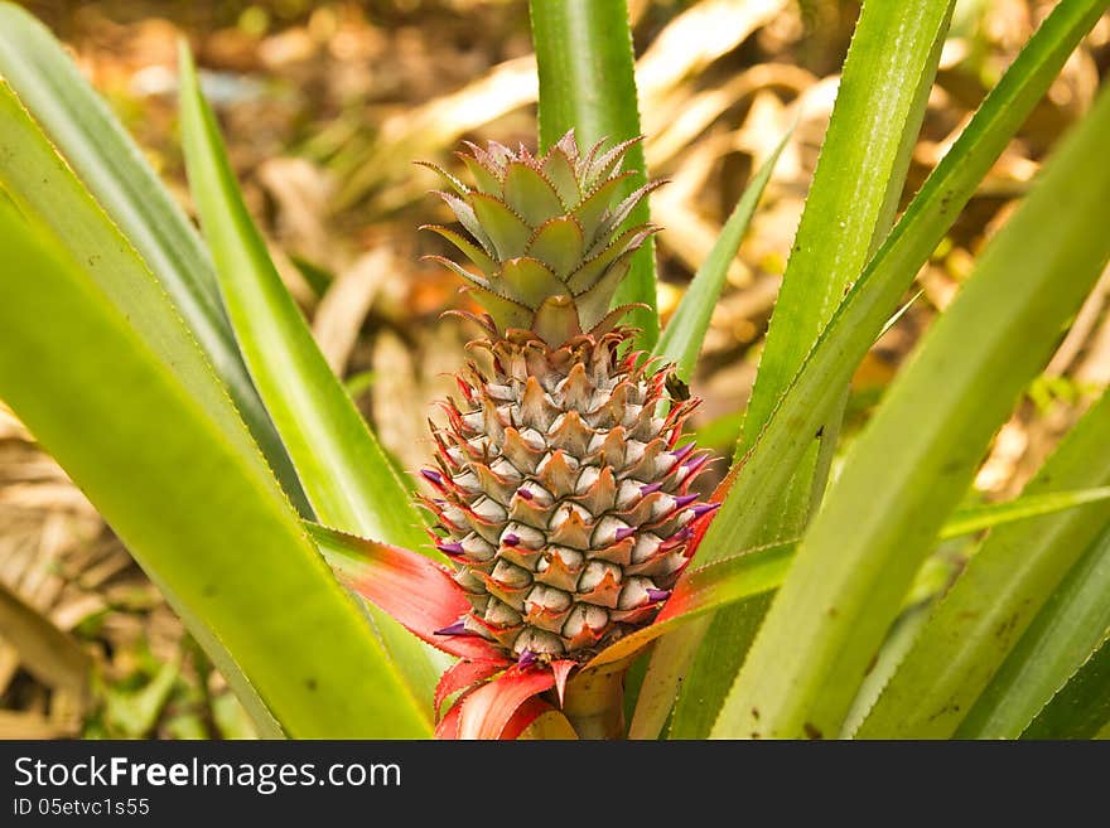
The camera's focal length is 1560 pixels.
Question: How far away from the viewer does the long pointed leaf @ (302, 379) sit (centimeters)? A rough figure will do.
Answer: roughly 65 centimeters

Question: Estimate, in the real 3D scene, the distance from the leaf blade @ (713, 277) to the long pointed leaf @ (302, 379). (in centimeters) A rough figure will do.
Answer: roughly 18 centimeters

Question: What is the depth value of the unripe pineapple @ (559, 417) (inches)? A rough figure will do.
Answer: roughly 21 inches

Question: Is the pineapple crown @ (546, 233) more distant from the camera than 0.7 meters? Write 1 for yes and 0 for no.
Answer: 0

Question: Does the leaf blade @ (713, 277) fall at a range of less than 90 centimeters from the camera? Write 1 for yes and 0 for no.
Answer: 1

